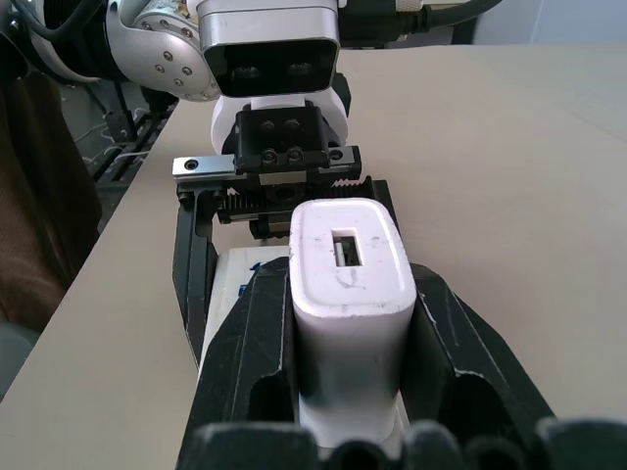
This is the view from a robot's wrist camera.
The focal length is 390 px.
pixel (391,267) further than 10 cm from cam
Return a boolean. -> False
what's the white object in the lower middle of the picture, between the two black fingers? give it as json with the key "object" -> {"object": "usb charger"}
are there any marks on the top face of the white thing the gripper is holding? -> yes, it has some faint grey scuffs and smudges.
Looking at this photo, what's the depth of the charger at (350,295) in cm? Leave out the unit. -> 6.9
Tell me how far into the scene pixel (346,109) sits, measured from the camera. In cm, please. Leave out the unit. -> 19.0
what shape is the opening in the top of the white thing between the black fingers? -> a small rectangle
